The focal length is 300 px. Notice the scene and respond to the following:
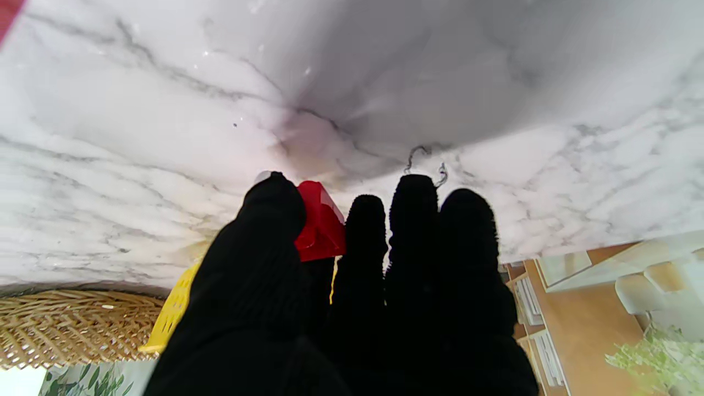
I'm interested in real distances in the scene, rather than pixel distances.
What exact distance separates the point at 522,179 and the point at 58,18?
20.7 cm

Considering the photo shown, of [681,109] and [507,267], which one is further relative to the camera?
[507,267]

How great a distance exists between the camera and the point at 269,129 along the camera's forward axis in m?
0.119

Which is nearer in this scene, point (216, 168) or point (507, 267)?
point (216, 168)

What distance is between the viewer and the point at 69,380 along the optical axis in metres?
0.879

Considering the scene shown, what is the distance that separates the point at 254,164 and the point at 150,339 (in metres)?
0.179

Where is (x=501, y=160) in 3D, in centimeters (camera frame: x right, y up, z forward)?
(8.1, 2.6, 15.5)

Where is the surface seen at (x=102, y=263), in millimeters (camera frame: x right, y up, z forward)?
(-204, -44, 249)

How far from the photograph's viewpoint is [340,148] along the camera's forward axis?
136mm

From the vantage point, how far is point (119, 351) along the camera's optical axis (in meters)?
0.306

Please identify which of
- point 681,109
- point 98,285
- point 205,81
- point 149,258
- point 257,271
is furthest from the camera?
point 98,285

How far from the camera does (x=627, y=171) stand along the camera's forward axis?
179 millimetres

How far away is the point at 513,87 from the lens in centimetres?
11.0

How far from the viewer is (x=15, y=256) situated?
219mm

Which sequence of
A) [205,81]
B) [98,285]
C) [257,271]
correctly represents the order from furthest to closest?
1. [98,285]
2. [205,81]
3. [257,271]

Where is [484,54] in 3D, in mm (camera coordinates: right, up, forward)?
(45, 50, 96)

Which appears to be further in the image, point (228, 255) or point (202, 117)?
point (202, 117)

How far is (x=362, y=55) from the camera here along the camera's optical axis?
0.093 m

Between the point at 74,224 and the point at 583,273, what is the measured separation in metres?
0.860

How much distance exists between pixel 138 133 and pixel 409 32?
0.344ft

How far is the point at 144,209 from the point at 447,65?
172 millimetres

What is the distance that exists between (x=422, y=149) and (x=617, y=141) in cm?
10.0

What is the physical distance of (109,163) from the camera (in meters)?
0.131
